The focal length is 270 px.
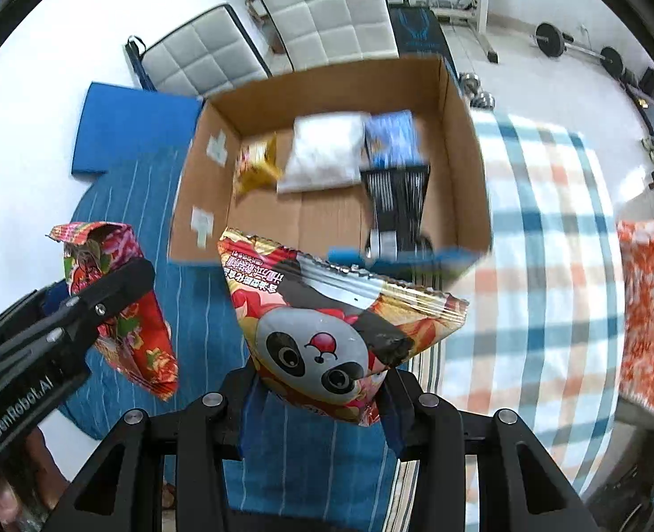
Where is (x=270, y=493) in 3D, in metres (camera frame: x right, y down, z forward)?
(-0.086, 0.356, 0.315)

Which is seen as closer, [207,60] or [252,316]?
[252,316]

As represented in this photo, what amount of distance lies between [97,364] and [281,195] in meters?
0.586

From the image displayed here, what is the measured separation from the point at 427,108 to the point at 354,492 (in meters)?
0.586

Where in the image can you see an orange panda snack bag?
(326, 331)

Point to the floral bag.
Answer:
(141, 330)

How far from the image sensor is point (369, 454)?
0.303 metres

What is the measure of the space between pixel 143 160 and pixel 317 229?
52.1cm

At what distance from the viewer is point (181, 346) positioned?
407 mm

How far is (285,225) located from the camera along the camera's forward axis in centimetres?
40.3

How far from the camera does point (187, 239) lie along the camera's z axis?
0.343 meters

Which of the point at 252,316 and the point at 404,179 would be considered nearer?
the point at 252,316

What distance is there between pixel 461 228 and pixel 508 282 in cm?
10.2

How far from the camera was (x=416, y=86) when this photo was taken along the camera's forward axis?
326 mm

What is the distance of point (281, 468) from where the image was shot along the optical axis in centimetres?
32.2

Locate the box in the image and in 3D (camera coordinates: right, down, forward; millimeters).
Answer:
[464, 153], at (158, -130, 269)

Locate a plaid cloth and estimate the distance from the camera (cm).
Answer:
(544, 251), 29.6 cm

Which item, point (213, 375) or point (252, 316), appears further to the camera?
point (213, 375)

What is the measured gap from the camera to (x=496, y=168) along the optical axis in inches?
13.21

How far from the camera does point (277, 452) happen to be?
330mm

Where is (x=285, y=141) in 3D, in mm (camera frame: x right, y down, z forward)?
(-70, -214, 435)
